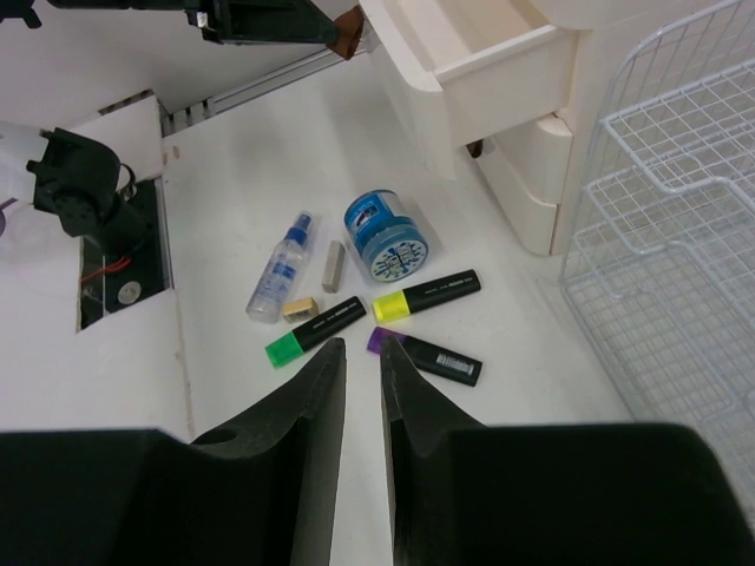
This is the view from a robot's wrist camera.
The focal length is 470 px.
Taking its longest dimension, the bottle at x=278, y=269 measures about 0.133 m.
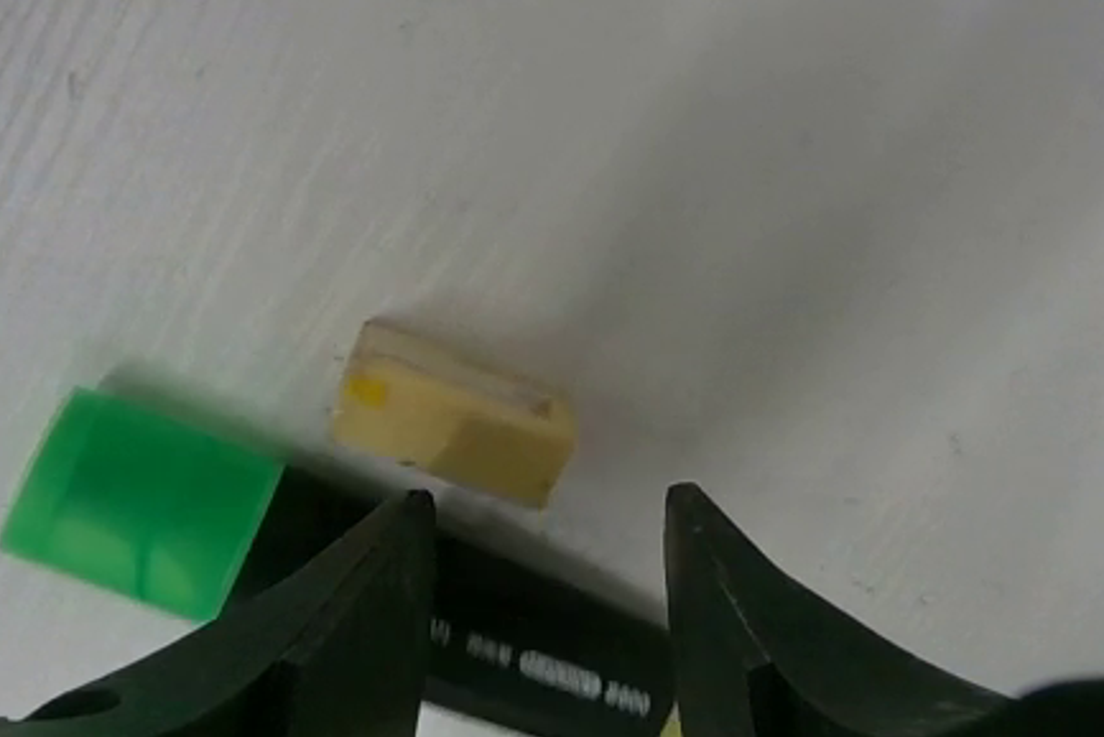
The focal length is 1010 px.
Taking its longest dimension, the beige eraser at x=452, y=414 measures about 0.035 m.
